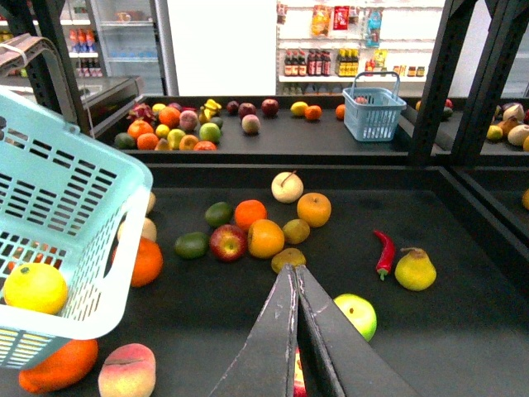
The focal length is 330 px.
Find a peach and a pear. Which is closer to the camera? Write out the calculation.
Peach: at (126, 370), depth ≈ 43.7 cm
Pear: at (416, 270), depth ≈ 61.7 cm
Depths: 43.7 < 61.7
Closer: peach
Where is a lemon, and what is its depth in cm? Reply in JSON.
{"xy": [33, 287], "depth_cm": 41.4}
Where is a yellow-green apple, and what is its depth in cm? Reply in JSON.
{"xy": [358, 314], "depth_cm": 52.0}
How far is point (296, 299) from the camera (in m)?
0.082
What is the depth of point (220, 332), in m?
0.562
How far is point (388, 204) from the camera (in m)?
0.899
